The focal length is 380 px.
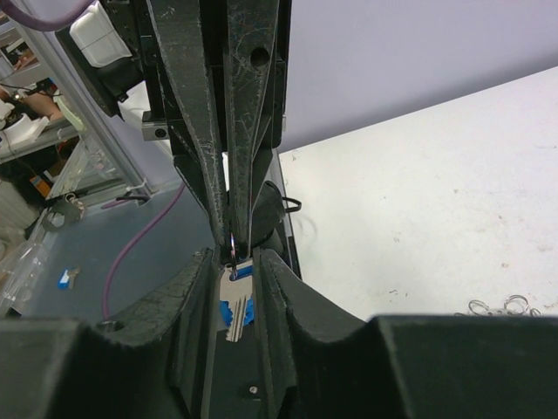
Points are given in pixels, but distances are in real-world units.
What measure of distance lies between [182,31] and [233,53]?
2.1 centimetres

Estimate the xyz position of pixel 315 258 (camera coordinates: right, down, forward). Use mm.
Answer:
(50, 70, 551)

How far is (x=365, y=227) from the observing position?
1.859ft

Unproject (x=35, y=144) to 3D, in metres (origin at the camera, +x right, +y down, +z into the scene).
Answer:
(-0.819, -0.219, 1.192)

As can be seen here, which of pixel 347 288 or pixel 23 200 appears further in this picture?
pixel 23 200

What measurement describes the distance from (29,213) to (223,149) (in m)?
2.667

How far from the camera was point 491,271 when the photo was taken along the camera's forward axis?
46.7 cm

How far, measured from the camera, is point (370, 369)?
36mm

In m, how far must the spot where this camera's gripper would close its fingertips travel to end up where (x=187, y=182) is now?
0.055

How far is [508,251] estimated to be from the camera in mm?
478

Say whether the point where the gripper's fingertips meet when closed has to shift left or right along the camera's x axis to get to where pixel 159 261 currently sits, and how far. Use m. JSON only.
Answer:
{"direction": "left", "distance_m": 0.190}

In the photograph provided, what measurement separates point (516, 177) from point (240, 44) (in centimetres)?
53.5

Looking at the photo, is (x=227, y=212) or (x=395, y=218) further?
(x=395, y=218)

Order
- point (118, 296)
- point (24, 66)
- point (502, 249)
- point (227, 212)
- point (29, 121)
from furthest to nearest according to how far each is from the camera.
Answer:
point (29, 121), point (24, 66), point (118, 296), point (502, 249), point (227, 212)

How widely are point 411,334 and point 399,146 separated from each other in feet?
2.229

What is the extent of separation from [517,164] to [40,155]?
1415 millimetres

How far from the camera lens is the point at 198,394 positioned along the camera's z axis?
0.099m

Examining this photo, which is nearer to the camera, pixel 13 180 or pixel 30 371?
pixel 30 371

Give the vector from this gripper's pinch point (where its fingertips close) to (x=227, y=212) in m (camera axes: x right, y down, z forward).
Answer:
(-0.003, -0.017, 0.002)

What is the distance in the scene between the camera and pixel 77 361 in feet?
0.112

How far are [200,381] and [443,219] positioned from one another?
50.1 centimetres

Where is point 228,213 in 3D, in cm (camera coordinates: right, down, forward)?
(-2.0, 0.2, 15.1)

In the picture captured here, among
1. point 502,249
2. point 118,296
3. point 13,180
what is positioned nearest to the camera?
point 502,249

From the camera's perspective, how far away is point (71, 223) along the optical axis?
80.1cm

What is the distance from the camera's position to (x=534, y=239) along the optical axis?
48.2cm

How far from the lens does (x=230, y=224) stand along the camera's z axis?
5.99 inches

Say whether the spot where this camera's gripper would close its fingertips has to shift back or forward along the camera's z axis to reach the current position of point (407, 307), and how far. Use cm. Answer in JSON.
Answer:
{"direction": "forward", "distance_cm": 31.3}
